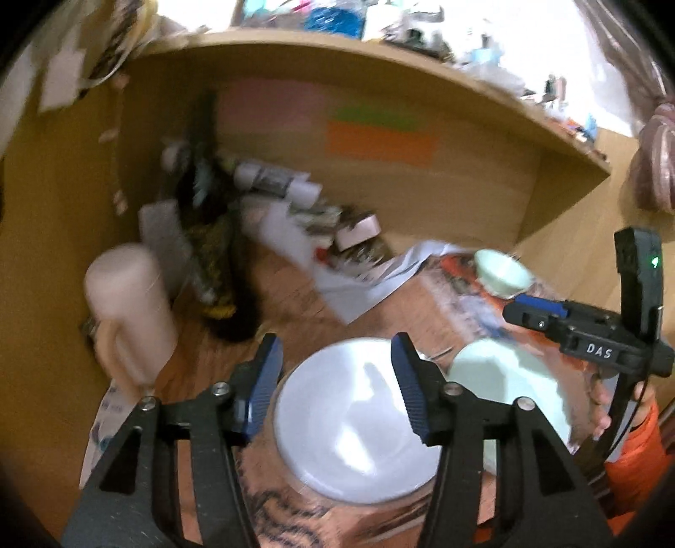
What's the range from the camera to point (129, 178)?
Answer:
I'd say 20.5 cm.
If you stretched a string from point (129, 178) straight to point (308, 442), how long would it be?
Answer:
Estimated: 31.7 cm.
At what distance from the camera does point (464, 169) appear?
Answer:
Its depth is about 46.3 cm.
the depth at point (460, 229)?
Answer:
Approximately 54.1 cm.
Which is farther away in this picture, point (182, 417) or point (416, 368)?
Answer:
It's point (416, 368).
